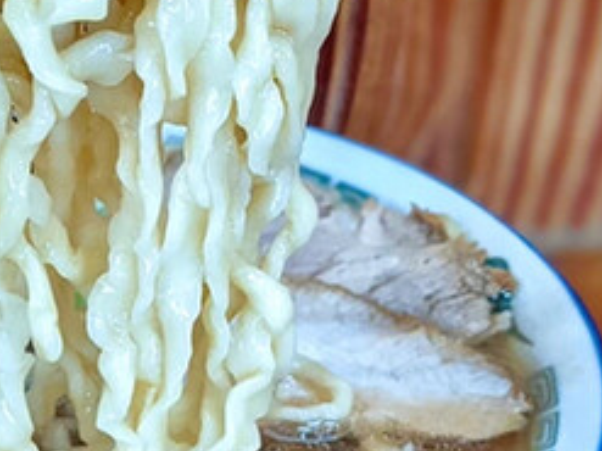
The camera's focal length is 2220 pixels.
**Question:** Depth estimate for the spot at pixel (474, 418), please. In centimetres, please. Round it.
**Answer:** 40

**Question:** Depth estimate for the chashu pork slice @ (405, 366), please. In centimetres, please. Round it.
**Answer:** 42

**Question:** Depth estimate for the spot at pixel (388, 410), please. In centimetres, please. Round it.
**Answer:** 42

**Question:** Depth estimate for the spot at pixel (1, 71), please. In centimetres, please. Round it.
**Answer:** 35

